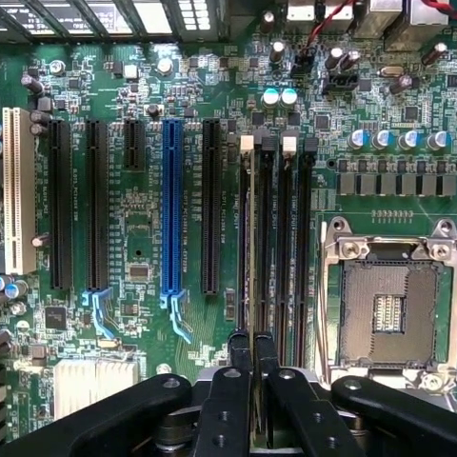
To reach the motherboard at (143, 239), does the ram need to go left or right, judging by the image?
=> left
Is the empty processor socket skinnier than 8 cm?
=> yep
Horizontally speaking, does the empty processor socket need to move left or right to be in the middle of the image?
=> left
